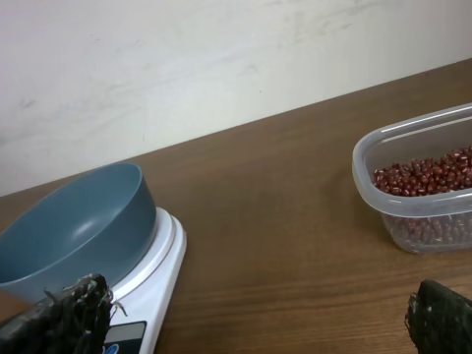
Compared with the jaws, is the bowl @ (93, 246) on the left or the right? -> left
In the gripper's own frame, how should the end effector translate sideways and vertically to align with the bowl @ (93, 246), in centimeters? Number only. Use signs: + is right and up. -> [-14.1, -8.9]
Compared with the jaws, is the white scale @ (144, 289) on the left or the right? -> left
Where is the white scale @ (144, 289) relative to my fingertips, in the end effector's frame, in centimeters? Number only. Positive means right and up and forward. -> [-11.8, -15.7, 16.2]
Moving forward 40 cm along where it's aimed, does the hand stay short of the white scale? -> Nope.
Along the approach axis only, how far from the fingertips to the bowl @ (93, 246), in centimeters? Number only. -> 14.0
